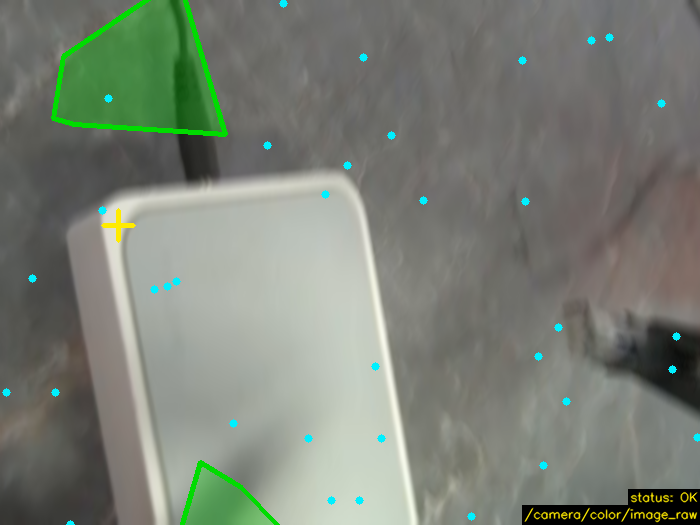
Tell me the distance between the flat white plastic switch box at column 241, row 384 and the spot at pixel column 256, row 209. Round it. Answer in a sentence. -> The segment joining the flat white plastic switch box at column 241, row 384 and the spot at pixel column 256, row 209 has a length of 4cm.
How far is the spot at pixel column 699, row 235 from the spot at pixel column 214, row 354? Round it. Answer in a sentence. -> The direct distance between the spot at pixel column 699, row 235 and the spot at pixel column 214, row 354 works out to 39cm.
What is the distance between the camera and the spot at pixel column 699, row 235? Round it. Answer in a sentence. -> From where the picture was taken, the spot at pixel column 699, row 235 is about 40cm away.
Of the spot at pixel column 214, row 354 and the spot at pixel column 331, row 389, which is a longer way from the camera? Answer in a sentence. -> Comparing how far the spot at pixel column 214, row 354 and the spot at pixel column 331, row 389 are from the camera, the farther is the spot at pixel column 331, row 389.
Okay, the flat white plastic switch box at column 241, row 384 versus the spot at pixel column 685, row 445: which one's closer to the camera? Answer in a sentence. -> When the flat white plastic switch box at column 241, row 384 and the spot at pixel column 685, row 445 are compared by distance to the camera, the closer is the flat white plastic switch box at column 241, row 384.
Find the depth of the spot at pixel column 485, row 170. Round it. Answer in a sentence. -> The distance between the lens and the spot at pixel column 485, row 170 is 23cm.
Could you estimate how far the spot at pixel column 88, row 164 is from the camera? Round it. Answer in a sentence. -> From the viewpoint of this photo, the spot at pixel column 88, row 164 is 12cm away.
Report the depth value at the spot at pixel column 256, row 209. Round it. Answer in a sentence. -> Looking through the camera, the spot at pixel column 256, row 209 is about 12cm away.
